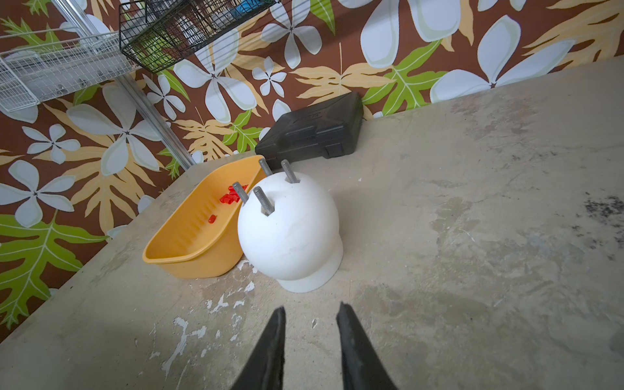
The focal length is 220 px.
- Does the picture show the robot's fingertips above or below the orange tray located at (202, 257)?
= below
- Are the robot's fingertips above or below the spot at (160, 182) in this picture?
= below
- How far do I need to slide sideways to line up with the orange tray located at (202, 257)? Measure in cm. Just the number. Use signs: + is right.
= -14.8
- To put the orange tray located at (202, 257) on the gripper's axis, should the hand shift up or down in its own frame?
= down
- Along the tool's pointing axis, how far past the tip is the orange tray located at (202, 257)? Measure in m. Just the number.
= 0.164
